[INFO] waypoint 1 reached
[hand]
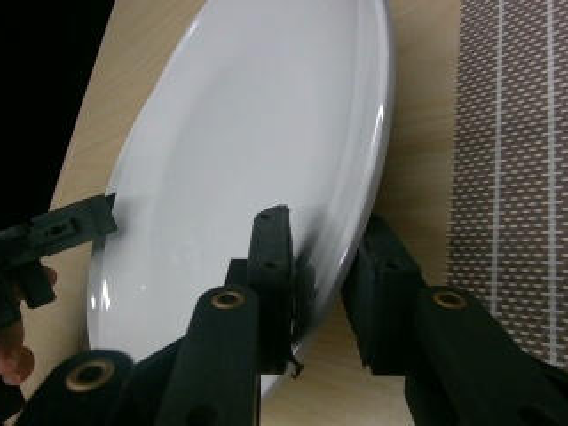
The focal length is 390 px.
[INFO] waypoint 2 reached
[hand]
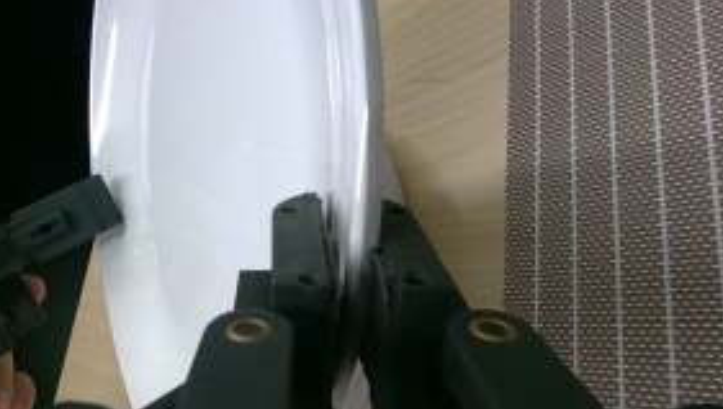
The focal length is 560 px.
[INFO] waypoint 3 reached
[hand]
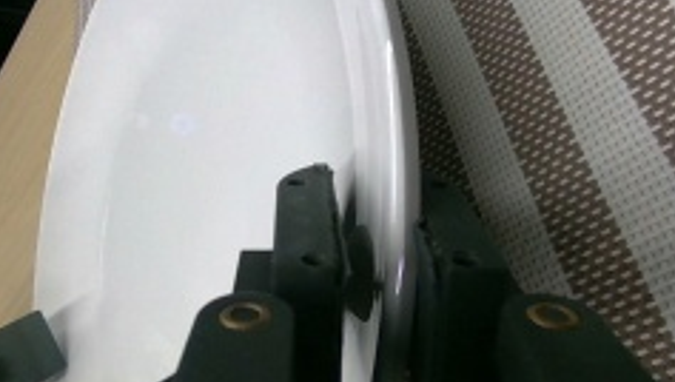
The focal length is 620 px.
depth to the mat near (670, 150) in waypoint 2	7 inches.
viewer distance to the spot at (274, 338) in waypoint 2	3 inches.
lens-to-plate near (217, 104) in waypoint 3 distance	7 inches.
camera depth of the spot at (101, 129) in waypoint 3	9 inches.
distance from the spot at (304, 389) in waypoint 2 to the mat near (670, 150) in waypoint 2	6 inches.
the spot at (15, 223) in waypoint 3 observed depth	15 inches.
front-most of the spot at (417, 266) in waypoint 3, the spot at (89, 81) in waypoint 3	The spot at (417, 266) in waypoint 3.
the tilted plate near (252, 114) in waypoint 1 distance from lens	7 inches.
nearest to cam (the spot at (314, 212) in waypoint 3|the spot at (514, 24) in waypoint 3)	The spot at (314, 212) in waypoint 3.
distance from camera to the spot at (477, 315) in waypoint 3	3 inches.
